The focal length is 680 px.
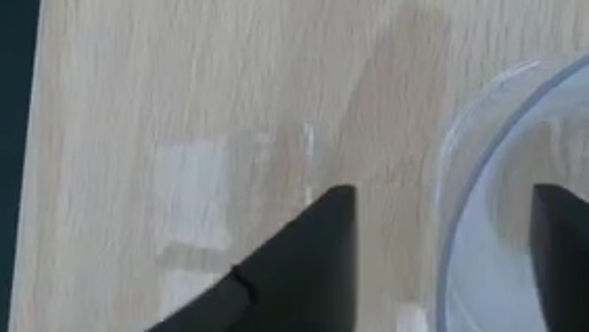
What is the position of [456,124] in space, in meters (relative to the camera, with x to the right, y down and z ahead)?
(0.041, -0.011, 0.169)

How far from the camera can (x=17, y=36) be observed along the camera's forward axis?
22.9cm

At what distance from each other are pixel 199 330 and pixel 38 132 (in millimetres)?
144

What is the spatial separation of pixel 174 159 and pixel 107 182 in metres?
0.020

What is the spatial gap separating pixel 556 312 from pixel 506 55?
0.088 metres

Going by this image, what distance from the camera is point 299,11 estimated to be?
0.564ft

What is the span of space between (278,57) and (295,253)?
0.103 meters

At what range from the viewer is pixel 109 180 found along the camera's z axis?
0.626 ft

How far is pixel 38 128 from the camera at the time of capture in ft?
0.634

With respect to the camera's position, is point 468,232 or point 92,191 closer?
point 468,232

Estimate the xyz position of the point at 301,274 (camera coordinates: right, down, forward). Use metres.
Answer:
(0.001, 0.012, 0.075)

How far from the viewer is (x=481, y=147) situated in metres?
0.169

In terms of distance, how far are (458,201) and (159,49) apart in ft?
0.288

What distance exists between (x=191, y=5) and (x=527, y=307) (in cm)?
11.6

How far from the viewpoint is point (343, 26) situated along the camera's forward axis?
0.170m

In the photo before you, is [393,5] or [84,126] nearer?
[393,5]

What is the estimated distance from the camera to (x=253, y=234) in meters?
0.184

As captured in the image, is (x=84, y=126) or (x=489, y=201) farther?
(x=84, y=126)

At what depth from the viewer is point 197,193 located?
0.186 meters

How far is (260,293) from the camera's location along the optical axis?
2.82 inches

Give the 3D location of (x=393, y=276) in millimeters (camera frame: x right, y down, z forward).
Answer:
(26, 29, 177)
